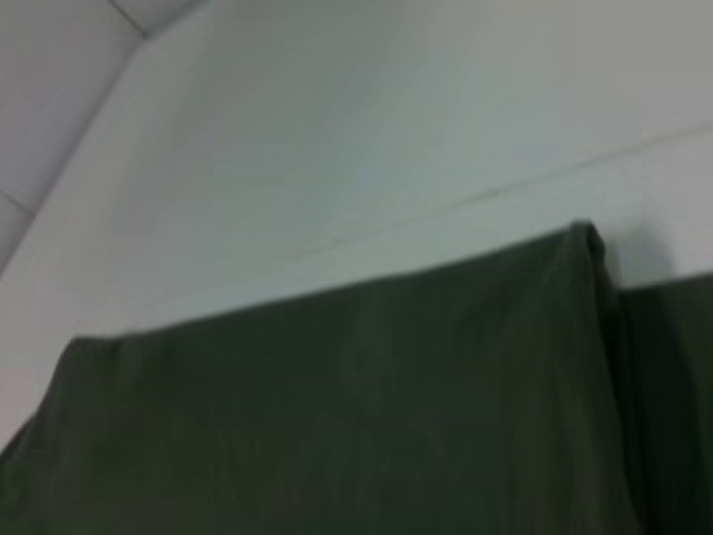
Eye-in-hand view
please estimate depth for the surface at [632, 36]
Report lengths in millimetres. 390 mm
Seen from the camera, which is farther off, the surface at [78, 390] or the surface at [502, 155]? the surface at [78, 390]
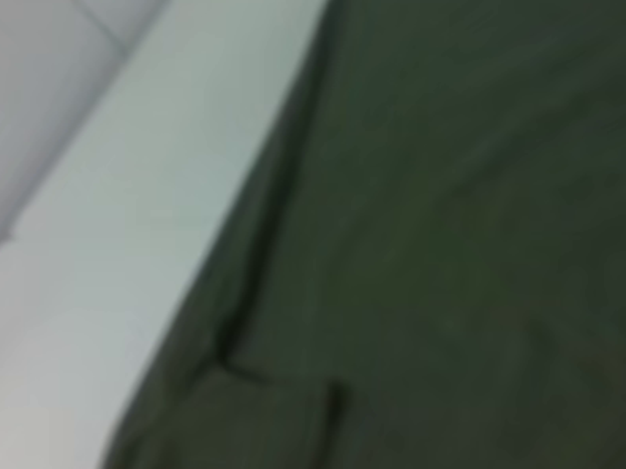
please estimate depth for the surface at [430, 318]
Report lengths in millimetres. 424 mm
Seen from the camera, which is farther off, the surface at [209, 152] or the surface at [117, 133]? the surface at [117, 133]
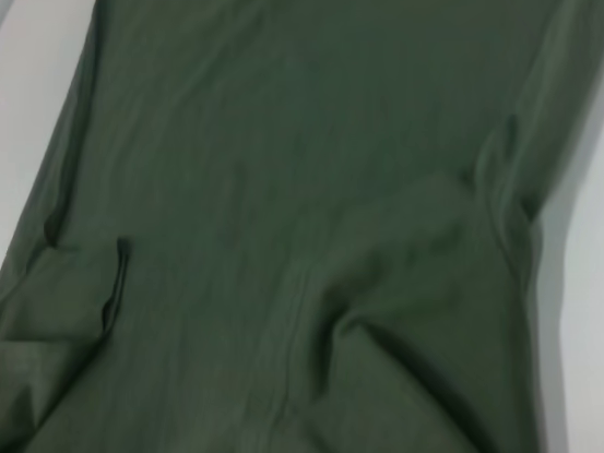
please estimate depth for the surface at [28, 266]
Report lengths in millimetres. 482 mm
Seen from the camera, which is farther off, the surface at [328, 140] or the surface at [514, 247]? the surface at [328, 140]
